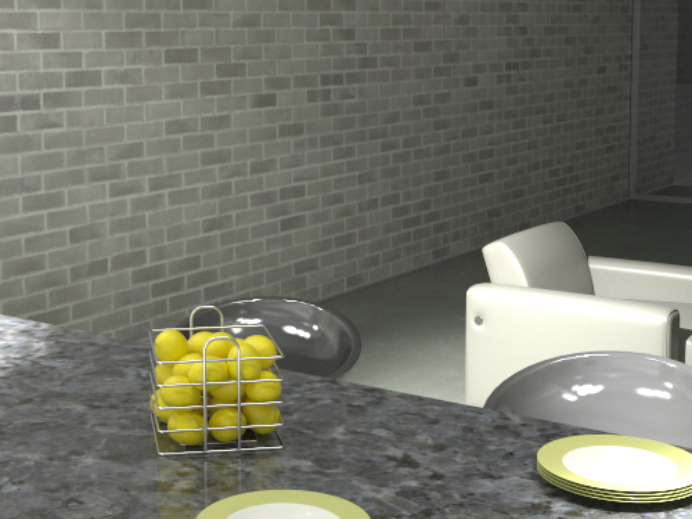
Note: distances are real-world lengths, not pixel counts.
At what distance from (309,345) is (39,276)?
2622 millimetres

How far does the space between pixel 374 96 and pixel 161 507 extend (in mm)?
6056

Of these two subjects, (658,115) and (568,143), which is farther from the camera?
(658,115)

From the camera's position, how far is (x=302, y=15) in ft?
22.2

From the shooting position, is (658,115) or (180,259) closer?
(180,259)

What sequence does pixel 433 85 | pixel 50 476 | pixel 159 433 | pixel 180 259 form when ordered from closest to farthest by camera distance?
1. pixel 50 476
2. pixel 159 433
3. pixel 180 259
4. pixel 433 85

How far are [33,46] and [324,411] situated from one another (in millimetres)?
3557

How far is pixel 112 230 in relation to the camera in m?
5.66

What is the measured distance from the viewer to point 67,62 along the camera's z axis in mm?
5291

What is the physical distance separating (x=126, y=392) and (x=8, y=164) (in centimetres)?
321

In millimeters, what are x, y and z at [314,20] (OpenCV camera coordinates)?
(-175, -1355, 6882)

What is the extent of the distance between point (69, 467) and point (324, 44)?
547 cm

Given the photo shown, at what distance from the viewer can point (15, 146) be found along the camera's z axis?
5091 mm

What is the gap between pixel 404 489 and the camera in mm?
1688

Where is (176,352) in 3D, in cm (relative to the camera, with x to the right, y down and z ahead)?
(-26, 14, 187)

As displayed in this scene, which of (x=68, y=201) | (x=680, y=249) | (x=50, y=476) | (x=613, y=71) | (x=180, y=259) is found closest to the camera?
(x=50, y=476)

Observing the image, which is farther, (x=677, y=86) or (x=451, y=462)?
(x=677, y=86)

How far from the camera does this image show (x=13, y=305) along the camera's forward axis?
5.18 meters

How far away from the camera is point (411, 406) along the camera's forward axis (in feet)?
6.71

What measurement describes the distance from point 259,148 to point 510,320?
6.87ft

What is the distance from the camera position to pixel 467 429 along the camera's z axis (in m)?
1.93

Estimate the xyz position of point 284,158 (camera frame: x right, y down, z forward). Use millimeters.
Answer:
(-341, -559, 6769)

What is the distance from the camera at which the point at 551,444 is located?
178cm
